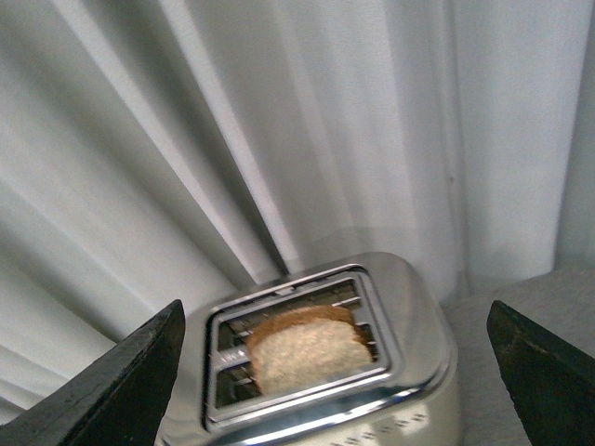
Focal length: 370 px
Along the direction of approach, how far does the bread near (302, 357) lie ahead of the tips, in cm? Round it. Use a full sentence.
The fingertips would come level with the bread near (302, 357) after a forward move of 13 centimetres.

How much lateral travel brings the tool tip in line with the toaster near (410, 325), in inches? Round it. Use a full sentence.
Measured sideways from the fingers, the position of the toaster near (410, 325) is 3 inches right.

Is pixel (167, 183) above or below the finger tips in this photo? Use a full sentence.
Pixel (167, 183) appears above the finger tips in the photo.

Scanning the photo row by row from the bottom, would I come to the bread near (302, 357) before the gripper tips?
Yes.

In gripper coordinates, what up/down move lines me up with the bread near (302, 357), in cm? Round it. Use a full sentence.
The TCP, moving up or down in gripper coordinates to center on the bread near (302, 357), needs to go 17 centimetres down.

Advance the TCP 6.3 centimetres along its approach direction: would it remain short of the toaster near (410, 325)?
Yes

